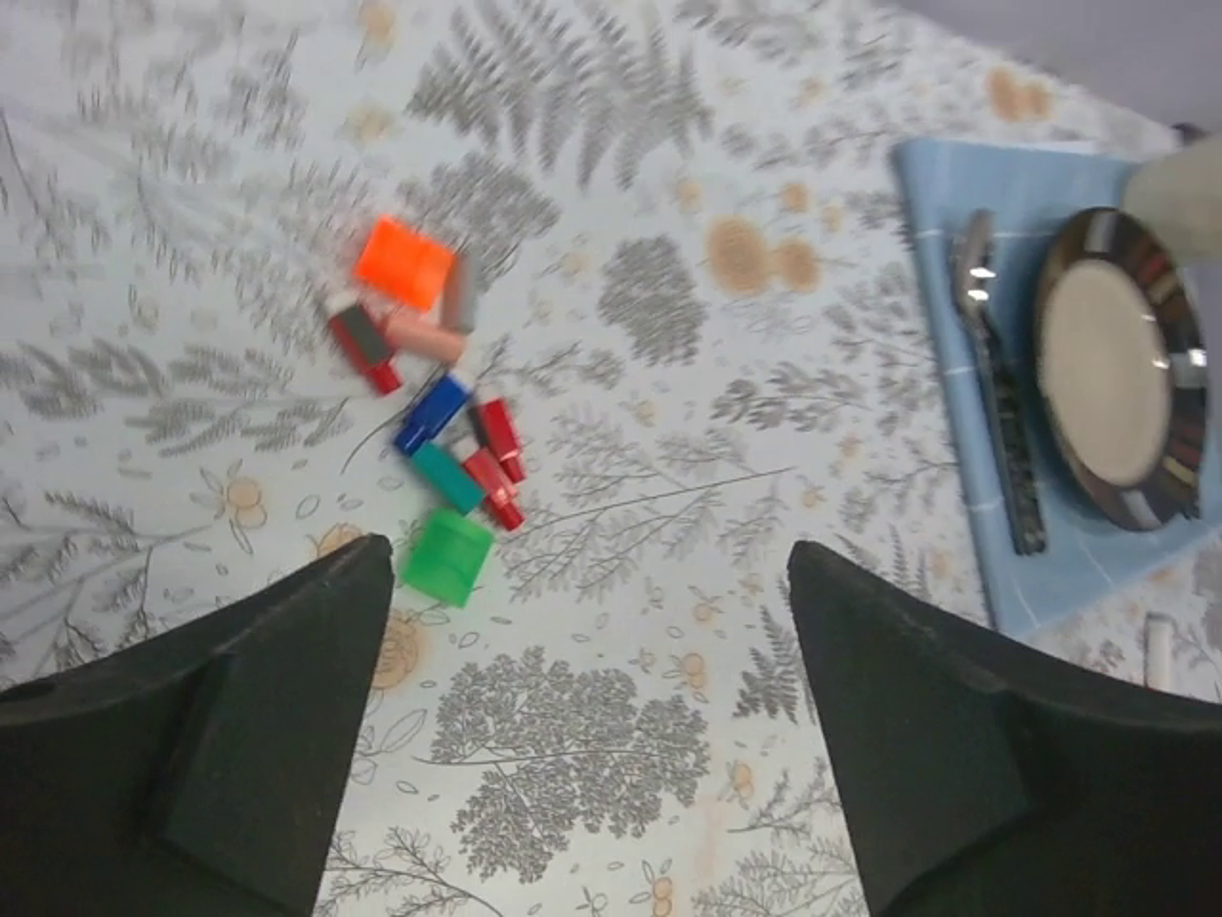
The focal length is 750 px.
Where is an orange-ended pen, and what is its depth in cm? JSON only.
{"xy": [413, 335], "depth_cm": 28.0}
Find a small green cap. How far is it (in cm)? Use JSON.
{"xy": [443, 568], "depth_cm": 27.6}
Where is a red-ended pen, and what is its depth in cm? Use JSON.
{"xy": [493, 421], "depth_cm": 29.0}
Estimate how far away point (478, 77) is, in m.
0.314
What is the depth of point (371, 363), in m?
0.269
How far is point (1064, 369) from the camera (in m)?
0.495
